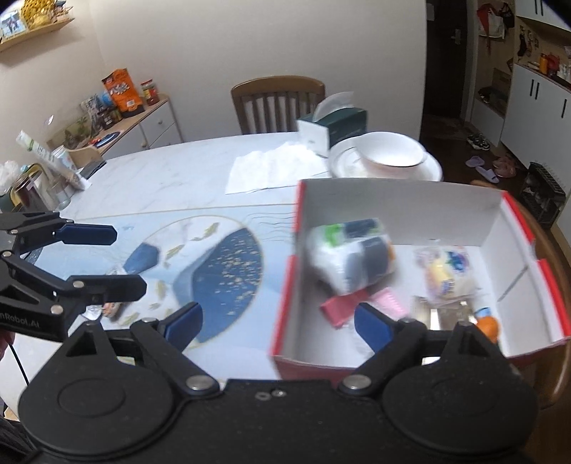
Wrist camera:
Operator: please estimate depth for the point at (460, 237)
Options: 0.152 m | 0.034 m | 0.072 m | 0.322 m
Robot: 0.322 m
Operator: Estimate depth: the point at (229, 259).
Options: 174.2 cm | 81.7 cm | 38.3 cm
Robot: 38.3 cm
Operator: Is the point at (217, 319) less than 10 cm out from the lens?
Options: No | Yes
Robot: No
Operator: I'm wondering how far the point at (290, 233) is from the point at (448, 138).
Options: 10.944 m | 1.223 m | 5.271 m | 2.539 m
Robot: 2.539 m
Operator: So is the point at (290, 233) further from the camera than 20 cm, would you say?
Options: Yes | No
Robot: Yes
